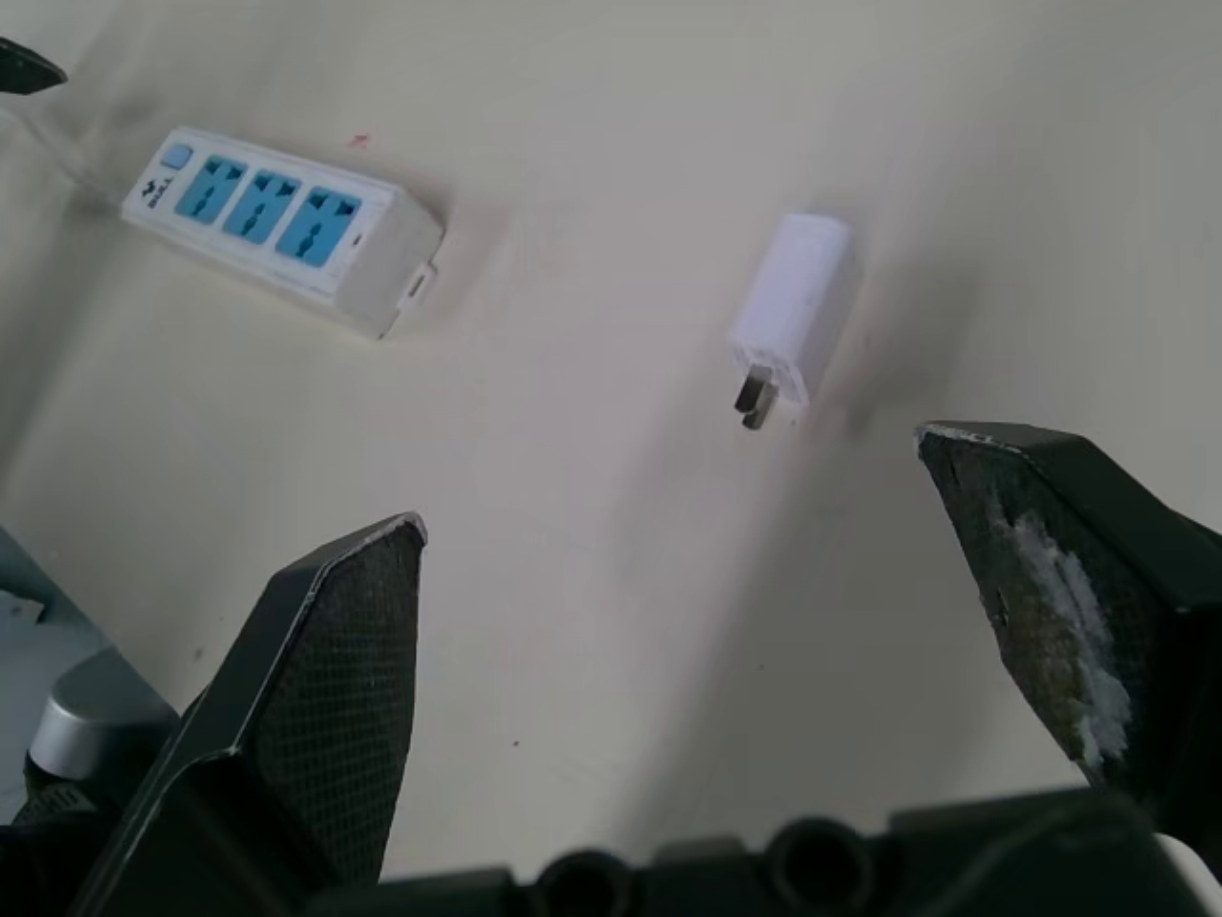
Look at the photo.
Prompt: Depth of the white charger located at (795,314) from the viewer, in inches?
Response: Roughly 8.2 in

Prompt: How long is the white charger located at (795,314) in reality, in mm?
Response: Roughly 65 mm

